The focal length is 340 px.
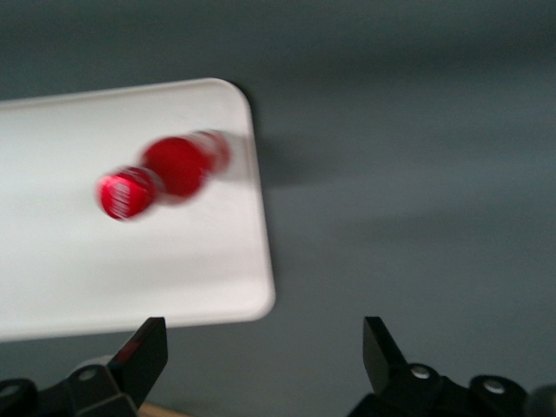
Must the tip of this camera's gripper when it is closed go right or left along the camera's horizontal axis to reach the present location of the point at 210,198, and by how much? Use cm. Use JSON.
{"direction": "left", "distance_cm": 6.7}

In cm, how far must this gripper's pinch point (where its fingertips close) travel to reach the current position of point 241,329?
27.2

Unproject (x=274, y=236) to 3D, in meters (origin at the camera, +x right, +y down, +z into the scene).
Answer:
(-0.008, 0.031, 0.374)

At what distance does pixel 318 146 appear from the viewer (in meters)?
0.35

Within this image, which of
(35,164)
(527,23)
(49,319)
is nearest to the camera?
(527,23)

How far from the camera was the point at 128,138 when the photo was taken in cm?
34.7

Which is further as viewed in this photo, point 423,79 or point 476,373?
point 476,373

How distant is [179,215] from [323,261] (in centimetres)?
16.9

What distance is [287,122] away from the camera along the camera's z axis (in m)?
0.34

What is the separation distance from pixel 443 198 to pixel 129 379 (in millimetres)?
345

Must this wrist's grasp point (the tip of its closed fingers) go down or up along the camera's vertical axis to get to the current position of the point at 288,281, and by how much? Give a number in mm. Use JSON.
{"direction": "down", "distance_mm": 31}

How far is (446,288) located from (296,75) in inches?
11.58

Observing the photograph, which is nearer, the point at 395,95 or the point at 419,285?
the point at 395,95

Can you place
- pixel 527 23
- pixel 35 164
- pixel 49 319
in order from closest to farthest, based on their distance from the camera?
pixel 527 23, pixel 35 164, pixel 49 319

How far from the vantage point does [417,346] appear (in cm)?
41.1

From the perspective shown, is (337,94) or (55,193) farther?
(55,193)

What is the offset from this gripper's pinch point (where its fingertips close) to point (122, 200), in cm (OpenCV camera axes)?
(-8.0, -5.8, 3.3)

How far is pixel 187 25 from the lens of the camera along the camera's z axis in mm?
317

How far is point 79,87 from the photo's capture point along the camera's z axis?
0.33m

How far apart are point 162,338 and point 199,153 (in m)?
0.14

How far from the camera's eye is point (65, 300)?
398mm

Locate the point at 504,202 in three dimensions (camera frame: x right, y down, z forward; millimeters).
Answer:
(242, -7, 361)

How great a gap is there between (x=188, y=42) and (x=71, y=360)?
0.41 meters

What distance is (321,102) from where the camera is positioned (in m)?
0.34

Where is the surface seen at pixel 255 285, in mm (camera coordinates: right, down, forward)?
(-30, 89, 388)

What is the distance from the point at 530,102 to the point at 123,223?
0.45 m

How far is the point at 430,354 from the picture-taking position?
414mm
